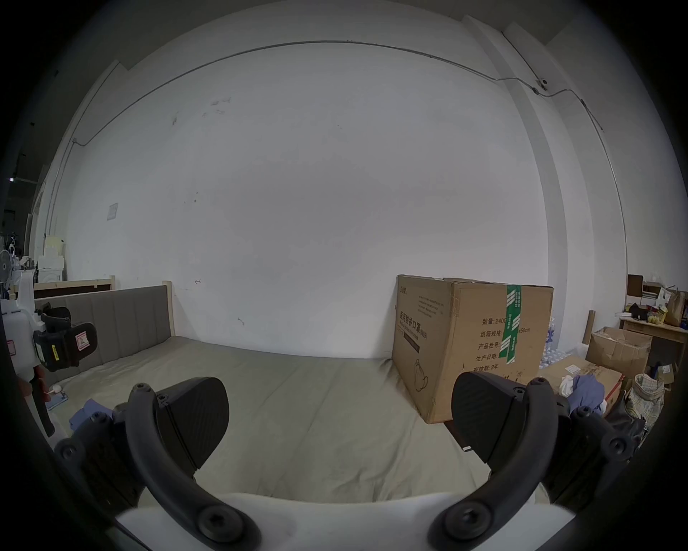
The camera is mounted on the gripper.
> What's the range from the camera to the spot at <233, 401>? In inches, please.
23.5 in
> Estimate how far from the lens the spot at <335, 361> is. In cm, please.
108.3 cm
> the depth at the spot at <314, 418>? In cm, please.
58.5 cm
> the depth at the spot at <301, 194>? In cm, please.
111.7 cm
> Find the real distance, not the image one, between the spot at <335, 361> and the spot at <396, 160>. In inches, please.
49.3 in
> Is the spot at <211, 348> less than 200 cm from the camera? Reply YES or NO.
YES
